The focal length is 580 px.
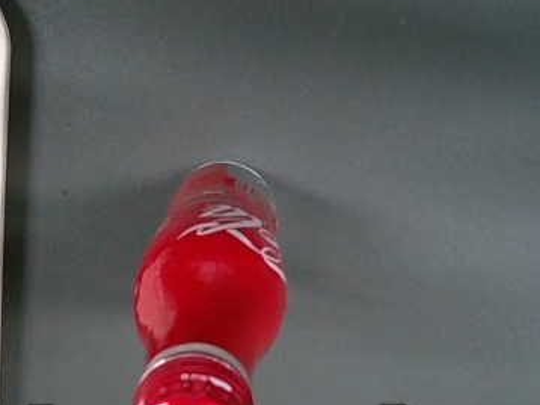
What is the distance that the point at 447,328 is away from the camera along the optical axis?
1.055ft

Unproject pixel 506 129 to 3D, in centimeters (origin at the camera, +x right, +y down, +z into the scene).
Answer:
(11.7, -3.6, 29.5)

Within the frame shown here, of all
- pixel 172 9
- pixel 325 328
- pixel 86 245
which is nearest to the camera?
pixel 172 9

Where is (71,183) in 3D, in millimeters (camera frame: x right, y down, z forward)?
(-100, -9, 287)

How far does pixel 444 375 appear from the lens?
0.329 m

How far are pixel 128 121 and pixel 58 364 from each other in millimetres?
141

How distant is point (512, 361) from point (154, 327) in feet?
0.807

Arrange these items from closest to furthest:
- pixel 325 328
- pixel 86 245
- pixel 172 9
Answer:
pixel 172 9 < pixel 86 245 < pixel 325 328

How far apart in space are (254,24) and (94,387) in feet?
0.694

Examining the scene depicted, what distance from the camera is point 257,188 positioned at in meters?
0.270

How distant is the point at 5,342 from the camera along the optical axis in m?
0.307

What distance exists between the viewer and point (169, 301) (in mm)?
161

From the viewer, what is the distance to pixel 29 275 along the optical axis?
29.8 cm

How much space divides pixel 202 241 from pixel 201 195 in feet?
0.175

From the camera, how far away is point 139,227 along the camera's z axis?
0.296m

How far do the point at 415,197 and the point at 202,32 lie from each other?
134mm

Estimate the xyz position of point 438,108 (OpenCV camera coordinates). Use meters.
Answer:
(0.082, -0.046, 0.290)

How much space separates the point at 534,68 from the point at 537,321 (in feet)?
0.448

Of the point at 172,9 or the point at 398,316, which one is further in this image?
the point at 398,316

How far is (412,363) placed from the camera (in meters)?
0.326

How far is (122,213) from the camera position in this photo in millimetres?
293

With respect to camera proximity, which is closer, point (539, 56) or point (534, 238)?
point (539, 56)

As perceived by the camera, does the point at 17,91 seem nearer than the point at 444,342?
Yes
